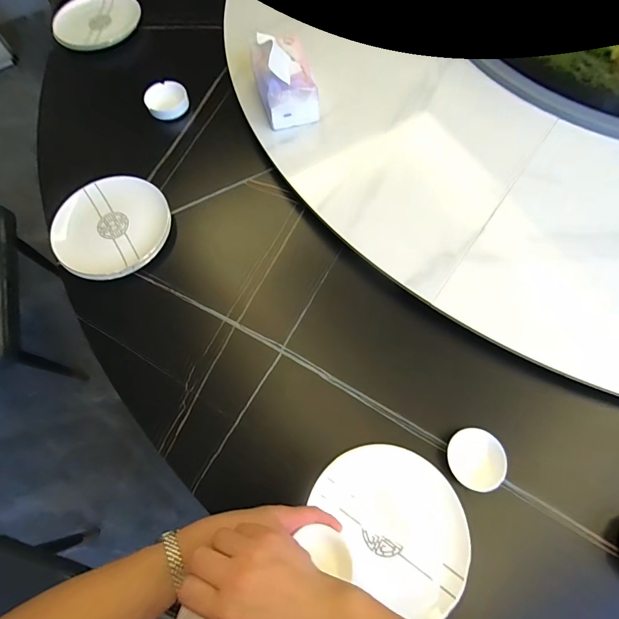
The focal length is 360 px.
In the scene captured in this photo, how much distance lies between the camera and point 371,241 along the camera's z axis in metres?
0.579

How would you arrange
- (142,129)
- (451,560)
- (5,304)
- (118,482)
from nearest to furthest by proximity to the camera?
(451,560)
(142,129)
(5,304)
(118,482)

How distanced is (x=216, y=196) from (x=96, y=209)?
21.1 centimetres

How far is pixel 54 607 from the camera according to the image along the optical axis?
0.878 ft

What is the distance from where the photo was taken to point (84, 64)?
0.831m

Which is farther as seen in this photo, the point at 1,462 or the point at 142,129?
the point at 1,462

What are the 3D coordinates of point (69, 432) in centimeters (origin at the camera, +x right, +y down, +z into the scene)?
(-83.7, 42.9, 124.2)

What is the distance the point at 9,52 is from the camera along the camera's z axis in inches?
74.68

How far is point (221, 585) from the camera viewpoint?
26.4 centimetres

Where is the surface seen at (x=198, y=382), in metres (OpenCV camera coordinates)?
(-0.170, 0.112, 0.548)

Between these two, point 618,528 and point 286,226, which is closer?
point 618,528

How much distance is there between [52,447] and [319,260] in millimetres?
1229

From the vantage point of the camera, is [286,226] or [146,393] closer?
[146,393]

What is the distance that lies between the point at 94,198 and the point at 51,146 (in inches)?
9.68

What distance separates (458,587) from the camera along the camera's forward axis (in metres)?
0.419

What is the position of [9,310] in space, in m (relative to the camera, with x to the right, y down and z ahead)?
(-0.838, 0.002, 0.997)

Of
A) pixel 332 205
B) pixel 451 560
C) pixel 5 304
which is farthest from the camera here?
pixel 5 304

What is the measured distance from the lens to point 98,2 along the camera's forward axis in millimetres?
843

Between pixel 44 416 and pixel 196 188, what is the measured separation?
1.080m

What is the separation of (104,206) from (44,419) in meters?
0.992

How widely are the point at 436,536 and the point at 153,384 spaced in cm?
44.1

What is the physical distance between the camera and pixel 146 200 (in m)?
0.639

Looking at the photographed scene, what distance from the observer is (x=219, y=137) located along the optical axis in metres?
0.721
